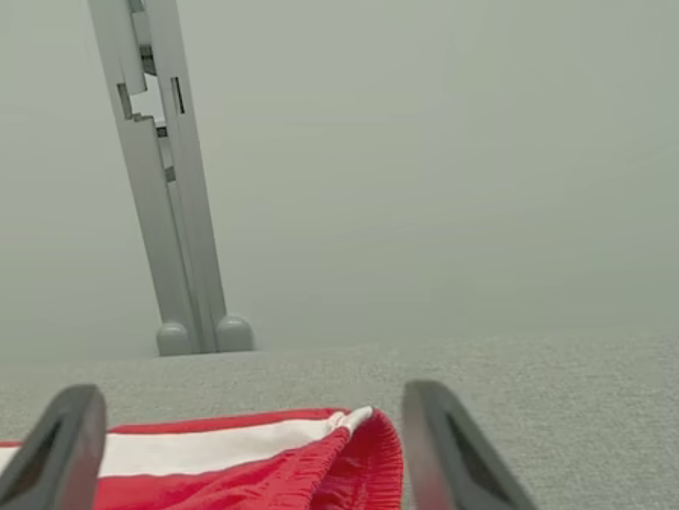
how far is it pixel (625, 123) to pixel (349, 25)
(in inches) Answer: About 10.6 in
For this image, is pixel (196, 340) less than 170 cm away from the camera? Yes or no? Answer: Yes
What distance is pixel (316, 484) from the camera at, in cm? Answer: About 25.2 cm
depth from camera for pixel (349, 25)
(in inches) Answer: About 28.3 in
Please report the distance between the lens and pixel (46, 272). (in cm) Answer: About 80.4 cm
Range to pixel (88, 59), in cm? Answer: About 72.6 cm
